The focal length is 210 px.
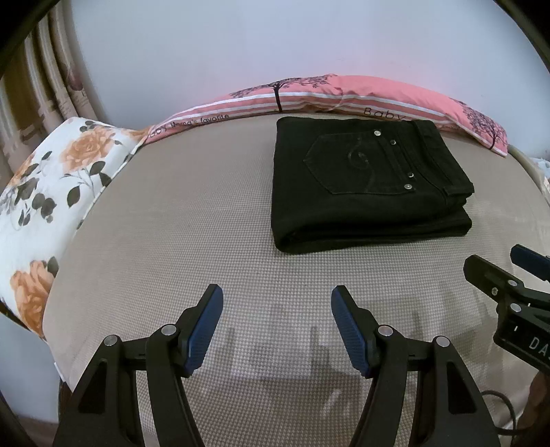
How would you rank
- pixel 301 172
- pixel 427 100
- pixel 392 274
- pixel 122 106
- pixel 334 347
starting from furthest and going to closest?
pixel 122 106 → pixel 427 100 → pixel 301 172 → pixel 392 274 → pixel 334 347

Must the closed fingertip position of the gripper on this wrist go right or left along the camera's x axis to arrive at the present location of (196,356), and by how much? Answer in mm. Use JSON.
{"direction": "left", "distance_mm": 32}

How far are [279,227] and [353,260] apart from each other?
0.08 meters

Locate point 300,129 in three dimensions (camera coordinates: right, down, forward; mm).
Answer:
(36, -155, 288)

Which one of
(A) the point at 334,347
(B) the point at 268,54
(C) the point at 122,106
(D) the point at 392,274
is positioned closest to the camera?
(A) the point at 334,347

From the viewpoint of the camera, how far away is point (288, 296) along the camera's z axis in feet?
0.63

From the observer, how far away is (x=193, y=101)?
583 millimetres

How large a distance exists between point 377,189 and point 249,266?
16.7 centimetres

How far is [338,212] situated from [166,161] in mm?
365

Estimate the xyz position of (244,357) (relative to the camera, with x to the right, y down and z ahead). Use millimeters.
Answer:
(-27, 109, 162)

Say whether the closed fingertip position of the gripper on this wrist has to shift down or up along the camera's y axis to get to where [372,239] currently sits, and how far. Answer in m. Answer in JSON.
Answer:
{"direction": "up", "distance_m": 0.028}

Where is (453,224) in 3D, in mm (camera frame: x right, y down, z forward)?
(214, -10, 189)

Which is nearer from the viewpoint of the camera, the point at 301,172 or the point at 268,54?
the point at 301,172

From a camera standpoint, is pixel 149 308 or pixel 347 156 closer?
pixel 149 308

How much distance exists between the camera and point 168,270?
225 mm

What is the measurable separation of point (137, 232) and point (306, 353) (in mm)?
278

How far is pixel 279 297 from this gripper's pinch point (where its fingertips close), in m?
0.07

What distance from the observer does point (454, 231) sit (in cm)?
19.6

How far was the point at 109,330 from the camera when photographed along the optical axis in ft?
0.58

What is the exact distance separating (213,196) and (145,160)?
0.28 m

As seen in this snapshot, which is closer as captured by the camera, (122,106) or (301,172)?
(301,172)

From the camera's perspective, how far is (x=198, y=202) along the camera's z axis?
11.25 inches

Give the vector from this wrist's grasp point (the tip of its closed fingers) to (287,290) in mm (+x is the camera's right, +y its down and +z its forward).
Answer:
(11, 20, 65)

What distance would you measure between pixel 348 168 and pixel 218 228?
0.18m

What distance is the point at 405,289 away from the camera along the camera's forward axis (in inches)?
6.93

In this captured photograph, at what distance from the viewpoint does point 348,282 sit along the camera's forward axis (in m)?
0.19

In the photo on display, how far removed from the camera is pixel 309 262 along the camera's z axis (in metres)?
0.21
